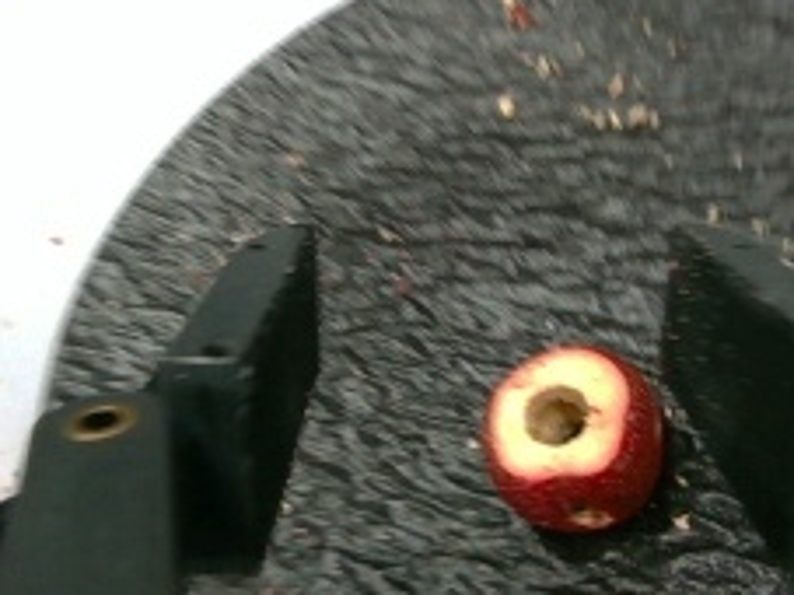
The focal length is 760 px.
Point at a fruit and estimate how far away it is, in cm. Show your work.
Pixel: (571, 428)
Edges: (573, 348), (573, 530)
Apparent span = 530 - 348 = 182 px
True span ≈ 2.9 cm
Depth = focal length × true span / apparent span = 760 × 2.9 / 182 = 12.1 cm
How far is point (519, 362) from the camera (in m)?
0.155
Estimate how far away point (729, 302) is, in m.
0.084
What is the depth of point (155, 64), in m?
0.301
